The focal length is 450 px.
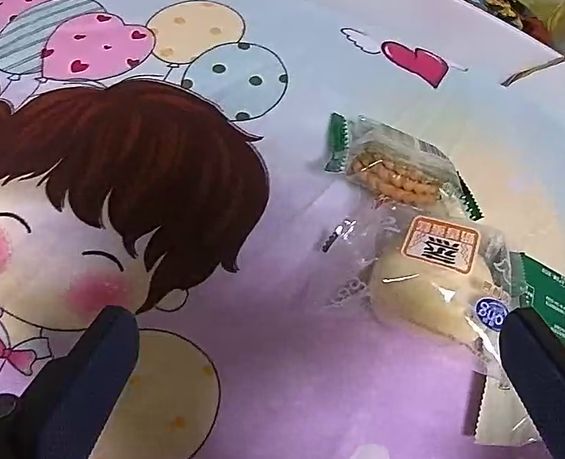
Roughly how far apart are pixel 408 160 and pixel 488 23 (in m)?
0.182

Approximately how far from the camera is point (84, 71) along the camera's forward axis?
22.3 cm

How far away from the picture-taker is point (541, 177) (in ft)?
0.934

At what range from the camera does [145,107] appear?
0.732 feet

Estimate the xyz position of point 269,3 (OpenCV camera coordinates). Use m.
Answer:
(-0.011, -0.156, 0.287)

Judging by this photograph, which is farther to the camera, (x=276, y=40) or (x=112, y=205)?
(x=276, y=40)

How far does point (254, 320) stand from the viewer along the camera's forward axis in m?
0.191

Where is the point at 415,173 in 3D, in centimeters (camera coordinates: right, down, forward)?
(6.3, -2.6, 20.9)

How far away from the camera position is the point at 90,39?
0.233 metres

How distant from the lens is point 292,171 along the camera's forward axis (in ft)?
0.756

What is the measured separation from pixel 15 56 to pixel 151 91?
89 millimetres

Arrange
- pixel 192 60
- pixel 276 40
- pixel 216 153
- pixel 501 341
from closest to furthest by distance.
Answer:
1. pixel 501 341
2. pixel 216 153
3. pixel 192 60
4. pixel 276 40

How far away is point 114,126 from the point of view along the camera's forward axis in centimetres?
21.3

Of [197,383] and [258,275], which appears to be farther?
[258,275]

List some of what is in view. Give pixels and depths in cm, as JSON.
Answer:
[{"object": "biscuit packet", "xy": [396, 168], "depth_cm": 21.0}]

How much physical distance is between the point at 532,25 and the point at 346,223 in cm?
38.7

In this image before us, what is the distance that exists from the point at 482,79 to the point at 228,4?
8.00 inches

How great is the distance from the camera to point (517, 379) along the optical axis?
9.6cm
